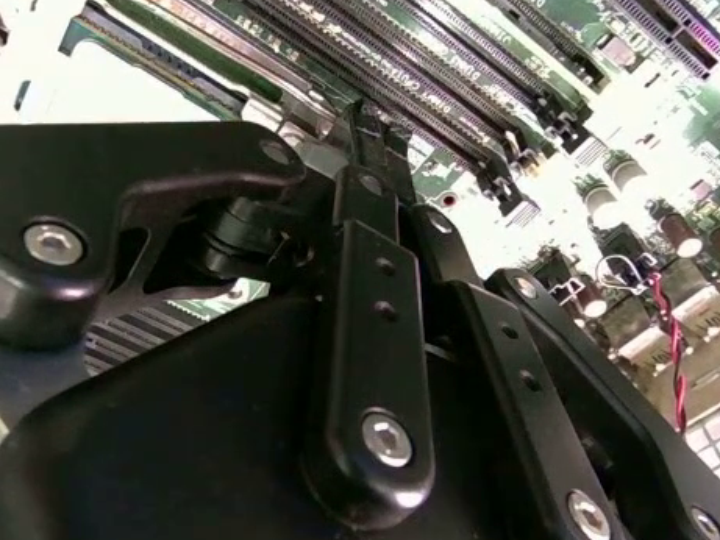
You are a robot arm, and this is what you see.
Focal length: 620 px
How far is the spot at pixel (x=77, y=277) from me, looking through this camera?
I'd estimate 7.1 centimetres.
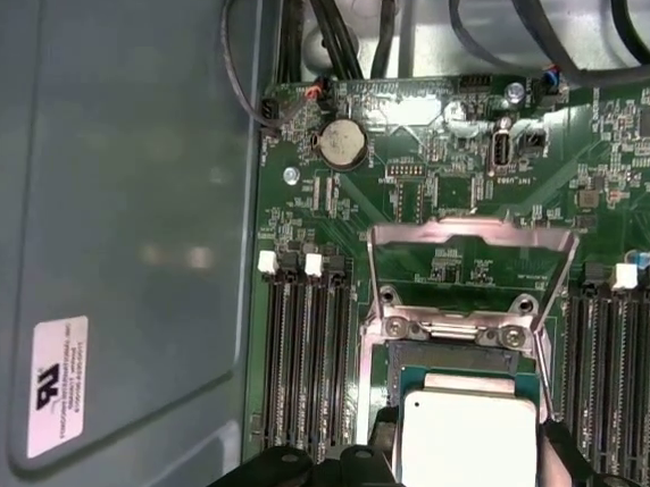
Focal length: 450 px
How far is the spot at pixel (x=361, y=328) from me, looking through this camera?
I'd estimate 19.4 centimetres.
